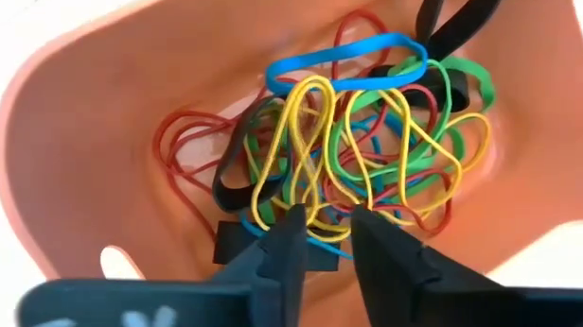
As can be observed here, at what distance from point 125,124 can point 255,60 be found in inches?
2.46

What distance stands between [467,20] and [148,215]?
0.532 feet

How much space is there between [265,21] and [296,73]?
0.130 feet

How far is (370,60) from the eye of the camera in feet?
0.521

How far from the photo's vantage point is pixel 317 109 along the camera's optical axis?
0.464 feet

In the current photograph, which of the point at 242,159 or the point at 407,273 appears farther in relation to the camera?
the point at 242,159

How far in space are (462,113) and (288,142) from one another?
10.5 centimetres

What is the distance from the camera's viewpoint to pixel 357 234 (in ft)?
0.307

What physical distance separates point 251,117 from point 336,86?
0.129ft

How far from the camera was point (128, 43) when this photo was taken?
3.17 inches

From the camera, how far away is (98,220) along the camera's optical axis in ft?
0.313

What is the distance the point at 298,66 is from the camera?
0.485 feet

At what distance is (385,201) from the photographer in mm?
151

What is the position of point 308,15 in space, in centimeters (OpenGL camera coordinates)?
(0.7, 6.5, -13.5)

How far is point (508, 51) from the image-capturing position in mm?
151

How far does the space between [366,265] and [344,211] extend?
0.061m

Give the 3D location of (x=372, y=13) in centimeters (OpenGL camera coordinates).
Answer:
(4.1, 7.6, -15.4)

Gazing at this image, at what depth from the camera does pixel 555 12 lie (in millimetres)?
127

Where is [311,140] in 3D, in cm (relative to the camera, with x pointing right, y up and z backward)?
(0.9, 1.0, -13.4)

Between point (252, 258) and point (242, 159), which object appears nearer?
point (252, 258)

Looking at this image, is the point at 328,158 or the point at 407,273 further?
the point at 328,158
